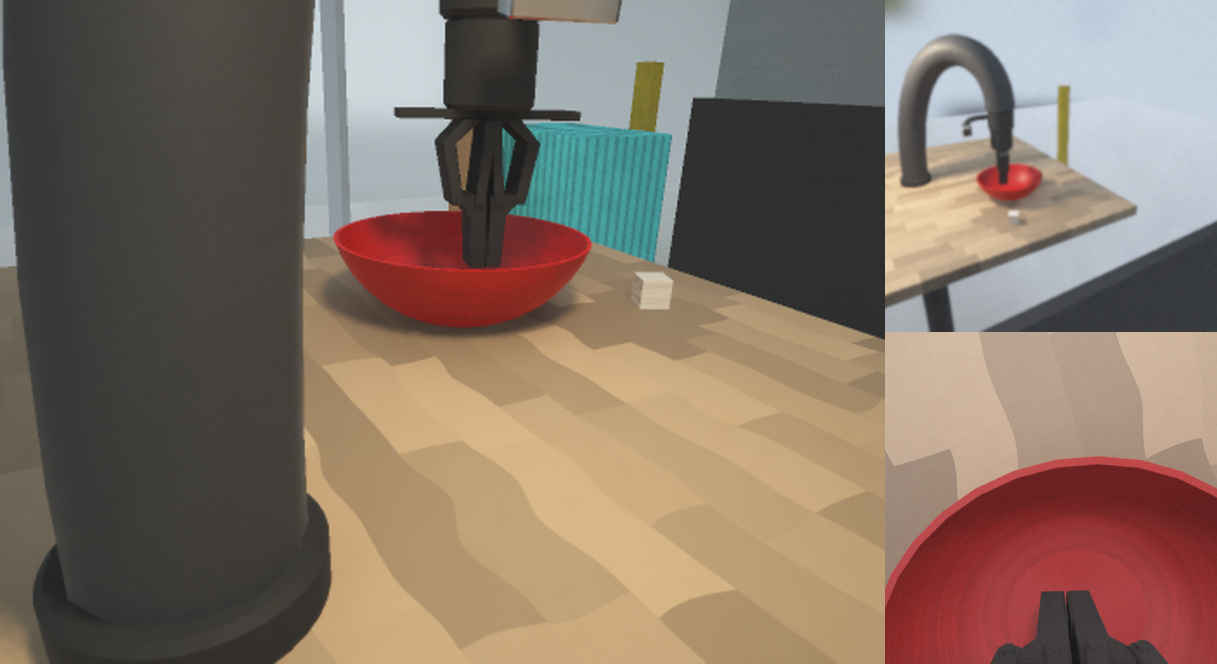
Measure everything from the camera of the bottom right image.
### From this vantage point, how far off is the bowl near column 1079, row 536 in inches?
7.5

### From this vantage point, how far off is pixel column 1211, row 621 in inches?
7.3

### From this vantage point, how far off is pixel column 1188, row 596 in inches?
7.5

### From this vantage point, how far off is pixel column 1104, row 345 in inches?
7.1

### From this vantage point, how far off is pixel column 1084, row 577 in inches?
7.7

